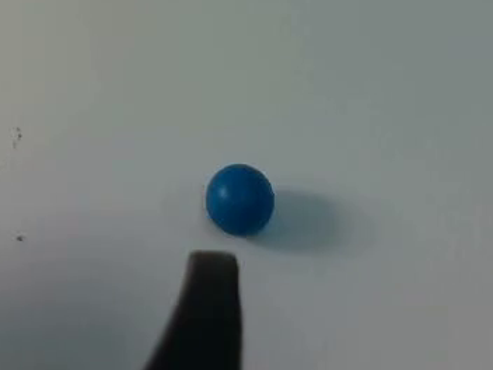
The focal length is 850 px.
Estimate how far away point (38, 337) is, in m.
0.497
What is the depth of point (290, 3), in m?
0.665
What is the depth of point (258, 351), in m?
0.490
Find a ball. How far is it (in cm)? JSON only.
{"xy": [240, 199], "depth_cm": 50.5}
